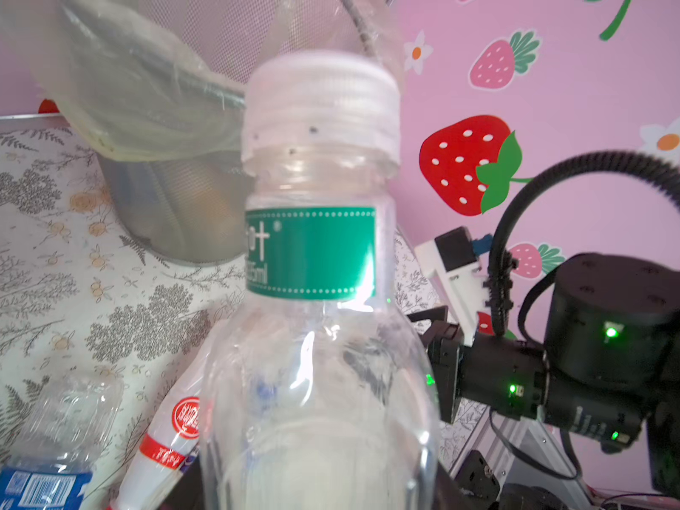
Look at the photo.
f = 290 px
How much extra depth does point (632, 42) have over point (3, 397)? Close to 155 mm.
how far is point (3, 397) from point (132, 466) in real life 141 mm or so.
Could you estimate how far point (132, 466) is from the camera? Depth: 255 mm.
